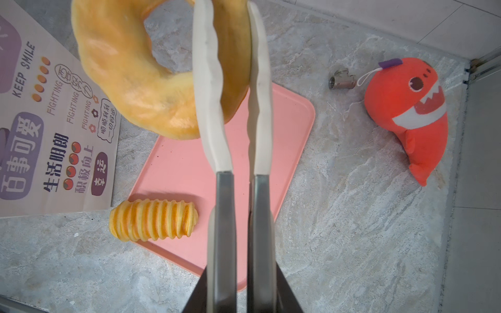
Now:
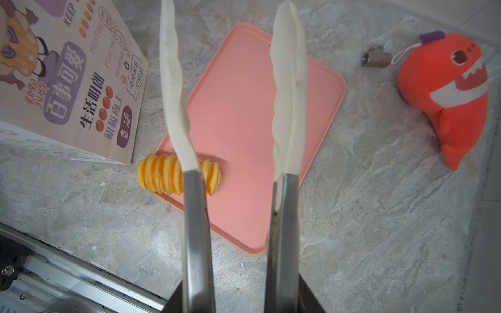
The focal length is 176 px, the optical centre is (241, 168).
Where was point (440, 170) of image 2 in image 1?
[410, 185]
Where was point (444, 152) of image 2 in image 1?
[412, 171]
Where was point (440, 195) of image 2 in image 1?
[412, 210]
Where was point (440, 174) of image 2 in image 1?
[411, 189]
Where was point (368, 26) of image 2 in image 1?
[333, 48]
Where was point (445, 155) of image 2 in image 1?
[413, 173]
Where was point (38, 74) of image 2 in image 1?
out of view
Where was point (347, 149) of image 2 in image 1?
[321, 173]
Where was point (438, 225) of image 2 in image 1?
[412, 240]
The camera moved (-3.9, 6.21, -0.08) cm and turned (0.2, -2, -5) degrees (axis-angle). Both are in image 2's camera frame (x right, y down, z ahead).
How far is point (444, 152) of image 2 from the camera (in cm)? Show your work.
In image 1: (412, 171)
Lens distortion: small
With the camera's turn undone = (412, 171) rotated by (-0.2, 2, 5) degrees = (423, 187)
Parallax in y = 187 − 152 = 35 px
Pixels from centre = 187 − 168 = 19 px
Depth = (focal length × move down − pixels from centre × move ahead) ÷ parallax = (176 × 6.21 − 19 × (-0.08)) ÷ 35 = (1092.96 − (-1.52)) ÷ 35 = 1094.48 ÷ 35 = 31.3 cm
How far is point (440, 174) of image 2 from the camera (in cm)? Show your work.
In image 1: (411, 189)
Lens distortion: small
With the camera's turn undone = (411, 189) rotated by (-0.2, 2, 5) degrees = (421, 206)
Parallax in y = 206 − 174 = 32 px
Pixels from centre = 206 − 168 = 38 px
Depth = (focal length × move down − pixels from centre × move ahead) ÷ parallax = (176 × 6.21 − 38 × (-0.08)) ÷ 32 = (1092.96 − (-3.04)) ÷ 32 = 1096 ÷ 32 = 34.2 cm
